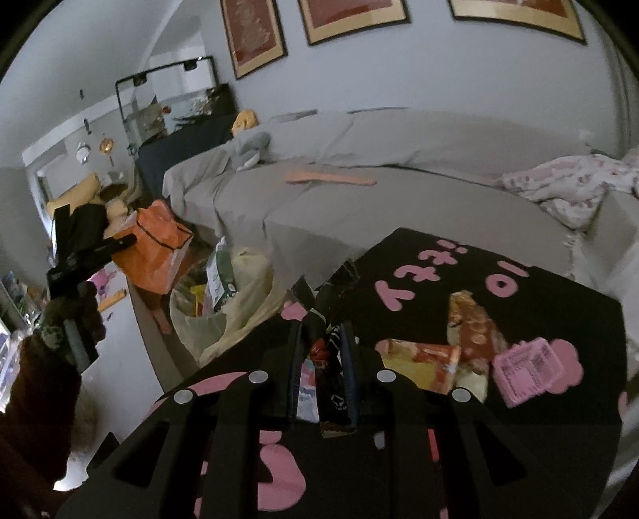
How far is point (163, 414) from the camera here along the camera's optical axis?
2.09 inches

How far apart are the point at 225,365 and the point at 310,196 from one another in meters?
0.731

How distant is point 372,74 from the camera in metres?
1.027

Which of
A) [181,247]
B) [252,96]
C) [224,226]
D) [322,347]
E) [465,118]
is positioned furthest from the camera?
[252,96]

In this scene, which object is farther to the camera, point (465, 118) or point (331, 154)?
point (331, 154)

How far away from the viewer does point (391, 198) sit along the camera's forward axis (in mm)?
741

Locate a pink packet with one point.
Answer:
(527, 371)

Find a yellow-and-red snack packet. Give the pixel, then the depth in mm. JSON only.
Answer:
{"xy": [423, 359], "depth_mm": 234}

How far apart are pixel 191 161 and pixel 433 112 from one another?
1.653 metres

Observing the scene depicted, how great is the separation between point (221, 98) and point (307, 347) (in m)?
2.514

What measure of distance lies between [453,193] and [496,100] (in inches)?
24.39

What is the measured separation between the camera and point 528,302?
0.272 meters

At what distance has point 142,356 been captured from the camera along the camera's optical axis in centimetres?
44.8

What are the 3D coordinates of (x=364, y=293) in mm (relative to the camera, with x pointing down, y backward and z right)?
(39, -385, 70)

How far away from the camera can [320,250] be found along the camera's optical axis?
2.404 feet

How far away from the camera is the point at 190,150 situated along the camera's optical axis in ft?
5.538

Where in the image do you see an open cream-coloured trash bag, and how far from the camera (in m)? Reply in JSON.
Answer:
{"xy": [208, 319], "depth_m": 0.377}

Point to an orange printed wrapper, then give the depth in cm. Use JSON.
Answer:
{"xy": [471, 319], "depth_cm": 24.9}

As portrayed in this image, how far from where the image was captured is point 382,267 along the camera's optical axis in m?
0.431

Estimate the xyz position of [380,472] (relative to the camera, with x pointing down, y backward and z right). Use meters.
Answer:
(0.188, -0.165, 0.056)

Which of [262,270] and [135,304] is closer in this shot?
[262,270]
